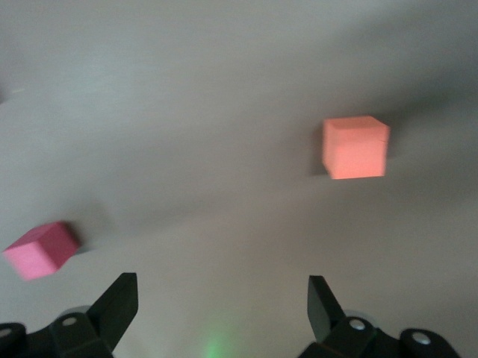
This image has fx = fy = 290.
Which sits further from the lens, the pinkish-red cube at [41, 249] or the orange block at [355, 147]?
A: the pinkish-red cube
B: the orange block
A: the pinkish-red cube

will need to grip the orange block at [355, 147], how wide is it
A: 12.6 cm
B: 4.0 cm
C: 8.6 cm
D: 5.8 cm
C: 8.6 cm

